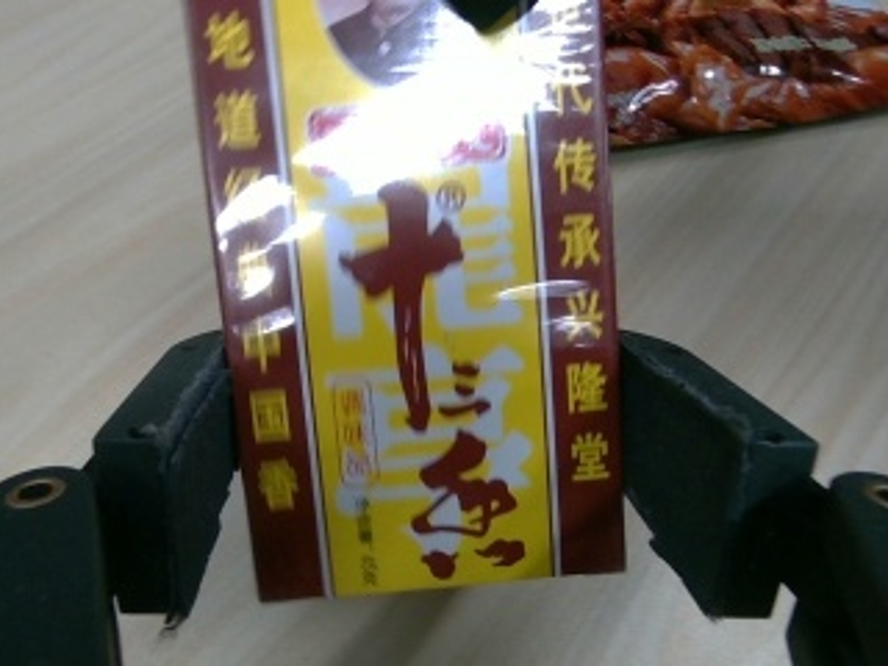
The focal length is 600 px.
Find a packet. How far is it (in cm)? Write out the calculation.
Position in the image: (403, 131)
Endpoints: (224, 301), (612, 275)
Size in the image = sqrt((612 - 224)**2 + (301 - 275)**2) = 389 px
Actual size ~ 5.7 cm
Distance = focal length * actual size / size in the image = 600 * 5.7 / 389 = 8.8 cm
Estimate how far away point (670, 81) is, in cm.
21.0
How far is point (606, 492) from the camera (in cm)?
9.0
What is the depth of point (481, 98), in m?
0.085
